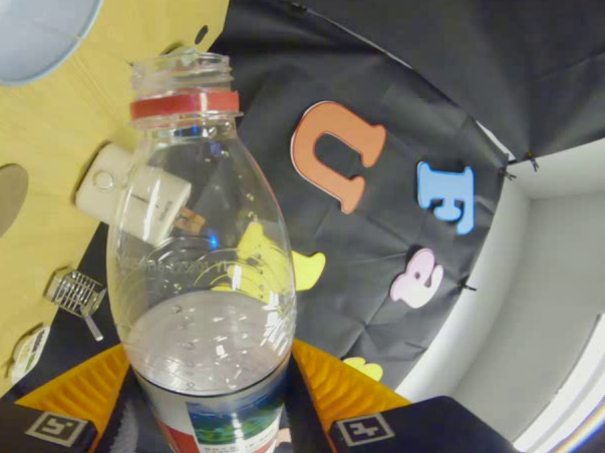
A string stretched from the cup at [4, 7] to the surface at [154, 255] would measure 0.140 metres.
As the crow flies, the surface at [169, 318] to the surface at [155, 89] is 0.075 metres.
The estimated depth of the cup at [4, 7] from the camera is 0.061 metres.
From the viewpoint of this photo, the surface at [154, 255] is 0.082 metres away.
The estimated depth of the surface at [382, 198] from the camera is 1.116 metres.
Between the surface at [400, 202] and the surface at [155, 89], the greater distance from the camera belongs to the surface at [400, 202].
